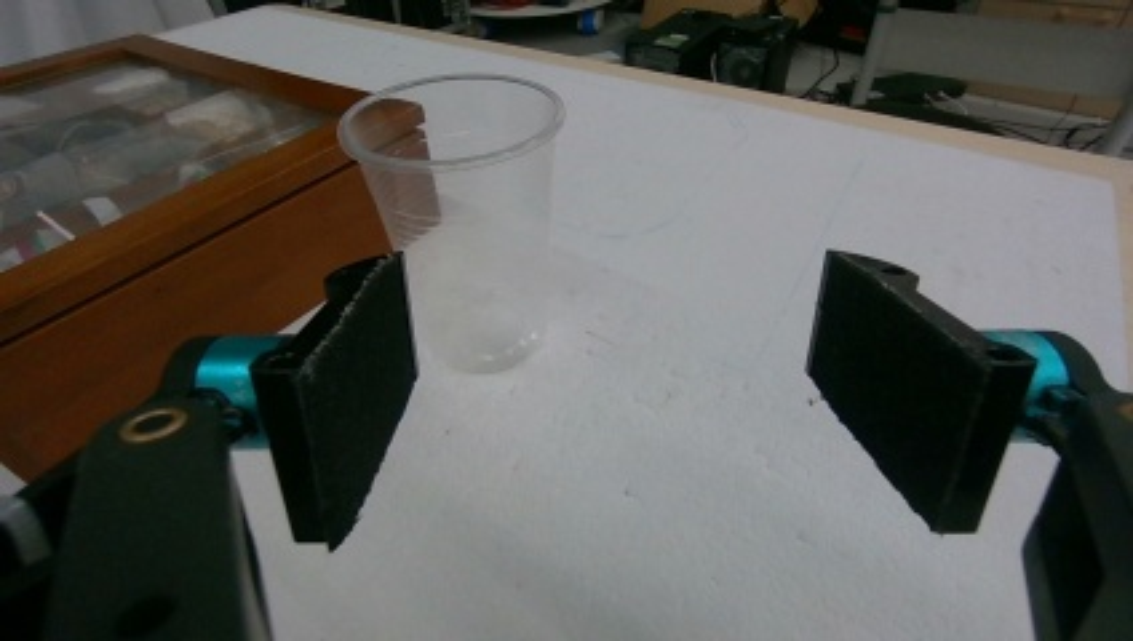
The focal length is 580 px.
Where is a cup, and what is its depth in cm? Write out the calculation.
Pixel: (447, 140)
Edge pixels: (451, 76), (451, 364)
Span in pixels = 364 - 76 = 288 px
Actual span ~ 10.5 cm
Depth = focal length * actual span / span in pixels = 580 * 10.5 / 288 = 21.1 cm
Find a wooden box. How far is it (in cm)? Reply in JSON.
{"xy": [201, 260], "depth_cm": 20.6}
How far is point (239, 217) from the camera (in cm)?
21.1
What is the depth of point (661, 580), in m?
0.16
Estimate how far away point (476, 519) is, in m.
0.18
